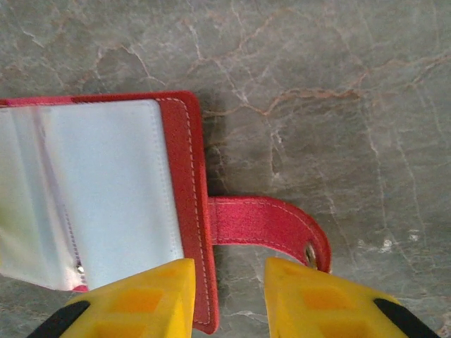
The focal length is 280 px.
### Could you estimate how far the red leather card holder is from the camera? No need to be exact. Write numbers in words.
ten centimetres

